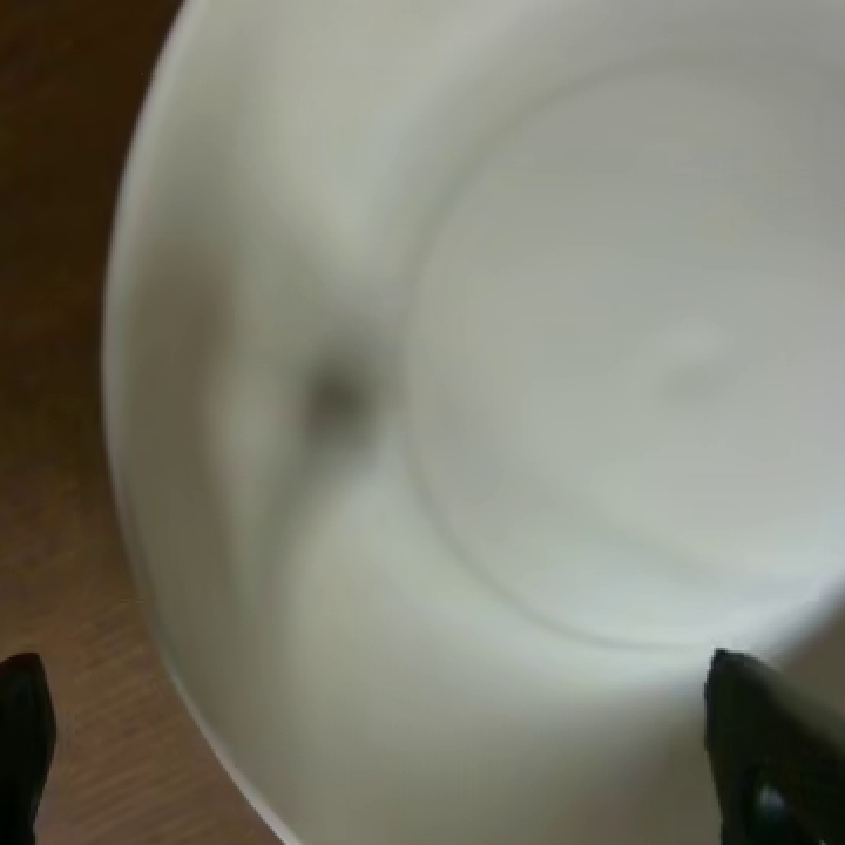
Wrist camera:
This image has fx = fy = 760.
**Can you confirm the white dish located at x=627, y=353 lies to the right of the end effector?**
Yes.

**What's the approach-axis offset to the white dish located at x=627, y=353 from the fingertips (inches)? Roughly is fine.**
3 in.

